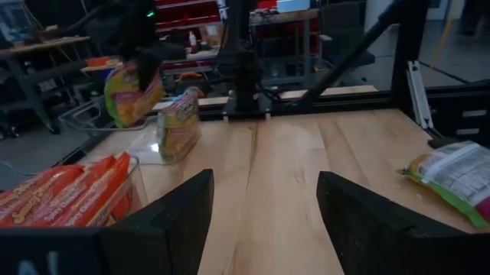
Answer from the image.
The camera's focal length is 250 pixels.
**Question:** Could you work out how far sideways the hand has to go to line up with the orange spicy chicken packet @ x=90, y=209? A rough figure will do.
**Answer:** The arm's lateral step to align the jaws with the orange spicy chicken packet @ x=90, y=209 is 0.15 m left.

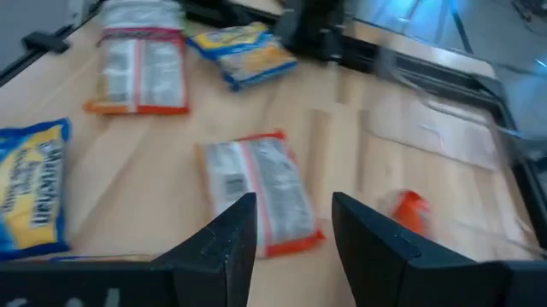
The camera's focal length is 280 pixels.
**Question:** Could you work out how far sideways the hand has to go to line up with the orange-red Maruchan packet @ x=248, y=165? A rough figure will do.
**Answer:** The arm's lateral step to align the jaws with the orange-red Maruchan packet @ x=248, y=165 is 0.04 m left.

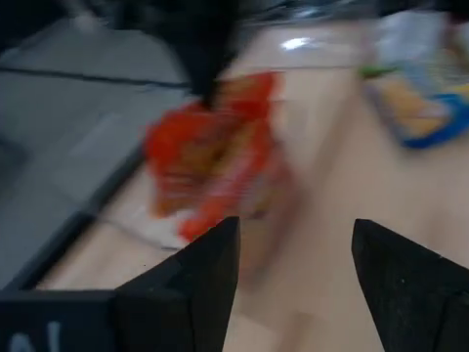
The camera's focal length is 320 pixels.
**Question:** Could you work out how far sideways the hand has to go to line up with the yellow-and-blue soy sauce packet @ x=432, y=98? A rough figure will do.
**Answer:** The arm's lateral step to align the jaws with the yellow-and-blue soy sauce packet @ x=432, y=98 is 0.17 m right.

